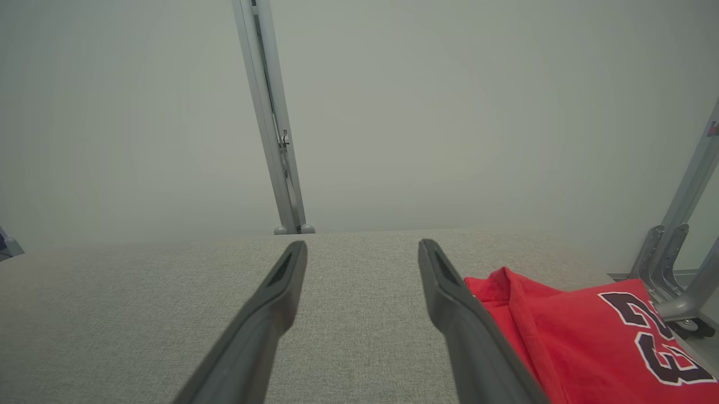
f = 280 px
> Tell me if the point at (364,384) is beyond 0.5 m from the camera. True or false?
false
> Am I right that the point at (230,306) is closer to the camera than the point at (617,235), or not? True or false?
true
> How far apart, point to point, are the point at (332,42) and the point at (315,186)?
About 0.335 m, straight-line.
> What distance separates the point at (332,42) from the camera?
Maybe 0.588 m.
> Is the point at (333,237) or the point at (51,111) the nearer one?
That would be the point at (333,237).
